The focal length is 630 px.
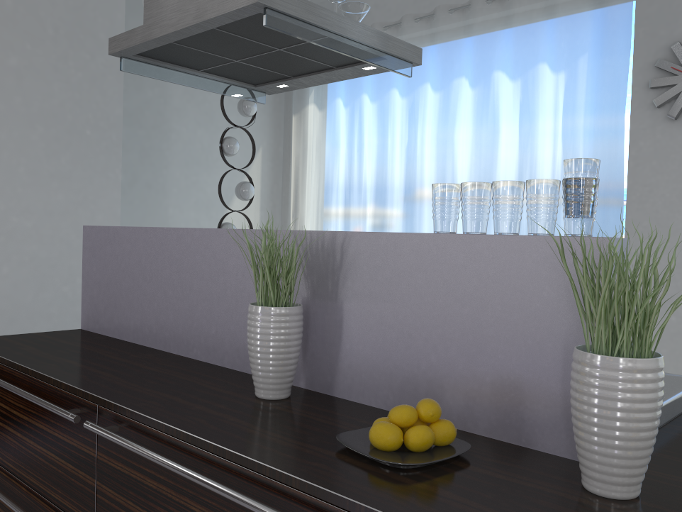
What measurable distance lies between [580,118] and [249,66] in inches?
97.5

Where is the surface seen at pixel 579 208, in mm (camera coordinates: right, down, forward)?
(482, -97, 1277)

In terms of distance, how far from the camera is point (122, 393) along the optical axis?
1643mm

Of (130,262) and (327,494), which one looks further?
(130,262)

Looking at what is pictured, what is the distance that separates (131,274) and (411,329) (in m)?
1.33

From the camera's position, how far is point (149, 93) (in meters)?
5.17

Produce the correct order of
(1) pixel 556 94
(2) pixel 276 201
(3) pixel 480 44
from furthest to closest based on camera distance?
(2) pixel 276 201, (3) pixel 480 44, (1) pixel 556 94

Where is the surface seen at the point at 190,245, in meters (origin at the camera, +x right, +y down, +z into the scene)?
(-0.52, -0.04, 2.15)

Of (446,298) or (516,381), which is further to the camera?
(446,298)

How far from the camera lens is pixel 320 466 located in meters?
1.17

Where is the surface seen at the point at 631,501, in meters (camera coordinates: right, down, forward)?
(0.49, 0.41, 1.06)

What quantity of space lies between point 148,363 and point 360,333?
2.63 feet

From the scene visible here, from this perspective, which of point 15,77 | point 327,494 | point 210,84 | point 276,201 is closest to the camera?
point 327,494

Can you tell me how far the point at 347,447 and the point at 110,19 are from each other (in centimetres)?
365

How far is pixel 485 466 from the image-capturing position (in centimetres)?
120

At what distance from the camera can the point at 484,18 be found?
4674 millimetres

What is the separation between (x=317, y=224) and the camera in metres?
5.81

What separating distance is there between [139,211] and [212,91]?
2.39 m

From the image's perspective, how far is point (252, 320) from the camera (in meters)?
1.62

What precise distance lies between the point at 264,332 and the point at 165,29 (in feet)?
4.55

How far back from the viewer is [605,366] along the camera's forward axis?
3.44 feet

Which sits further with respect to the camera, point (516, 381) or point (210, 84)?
point (210, 84)

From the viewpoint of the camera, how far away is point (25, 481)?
1927 mm
